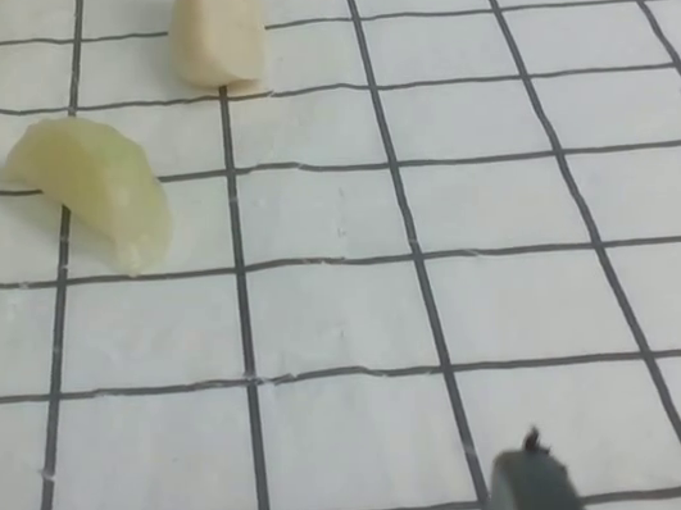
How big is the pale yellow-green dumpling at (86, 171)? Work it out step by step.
Real size ~ 5.2 cm
Edge pixels: (32, 124), (170, 243)
Apparent size = sqrt((170 - 32)**2 + (243 - 124)**2) = 182 px
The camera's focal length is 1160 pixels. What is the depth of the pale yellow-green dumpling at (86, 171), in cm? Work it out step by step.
Distance from the camera = focal length * real size / apparent size = 1160 * 5.2 / 182 = 33.1 cm
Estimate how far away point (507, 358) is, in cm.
28.6
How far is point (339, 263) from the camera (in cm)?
31.4
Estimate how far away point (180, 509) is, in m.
0.260
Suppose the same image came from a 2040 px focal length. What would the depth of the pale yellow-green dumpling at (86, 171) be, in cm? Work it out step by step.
Distance from the camera = focal length * real size / apparent size = 2040 * 5.2 / 182 = 58.3 cm
